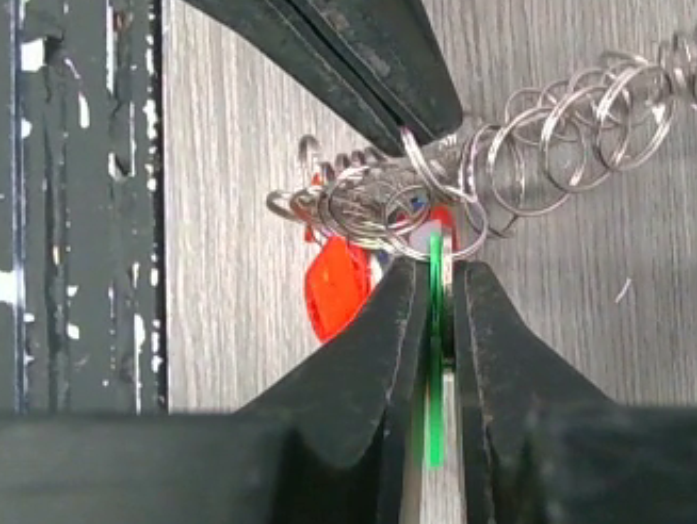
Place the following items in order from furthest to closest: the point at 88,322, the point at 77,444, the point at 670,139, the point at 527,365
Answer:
1. the point at 88,322
2. the point at 670,139
3. the point at 527,365
4. the point at 77,444

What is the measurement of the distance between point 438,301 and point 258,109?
212 millimetres

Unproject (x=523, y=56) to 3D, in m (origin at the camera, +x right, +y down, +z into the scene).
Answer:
(0.064, -0.075, 0.297)

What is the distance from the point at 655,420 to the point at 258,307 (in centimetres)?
30.0

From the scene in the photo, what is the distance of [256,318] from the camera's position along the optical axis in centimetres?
33.1

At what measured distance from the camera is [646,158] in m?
0.285

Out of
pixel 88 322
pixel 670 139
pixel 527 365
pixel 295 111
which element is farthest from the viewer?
pixel 88 322

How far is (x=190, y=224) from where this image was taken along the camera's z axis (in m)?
0.338

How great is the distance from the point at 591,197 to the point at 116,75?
0.639 feet

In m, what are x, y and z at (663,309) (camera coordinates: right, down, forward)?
(0.111, 0.017, 0.286)

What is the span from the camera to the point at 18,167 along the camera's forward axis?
357 millimetres

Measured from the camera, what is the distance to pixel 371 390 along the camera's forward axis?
0.293 ft

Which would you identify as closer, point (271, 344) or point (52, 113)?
point (271, 344)

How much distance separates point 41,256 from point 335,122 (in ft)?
0.439

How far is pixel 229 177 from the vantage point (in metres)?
0.332

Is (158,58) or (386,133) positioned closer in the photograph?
(386,133)

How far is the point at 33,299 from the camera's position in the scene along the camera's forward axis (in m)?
0.358

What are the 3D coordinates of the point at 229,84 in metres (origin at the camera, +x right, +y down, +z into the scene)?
(-0.046, -0.070, 0.331)

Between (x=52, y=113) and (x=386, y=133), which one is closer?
(x=386, y=133)

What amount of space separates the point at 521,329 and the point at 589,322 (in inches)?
7.79

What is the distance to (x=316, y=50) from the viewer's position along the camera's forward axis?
0.135m

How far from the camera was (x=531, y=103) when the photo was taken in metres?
0.296

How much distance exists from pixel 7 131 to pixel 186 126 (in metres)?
0.079
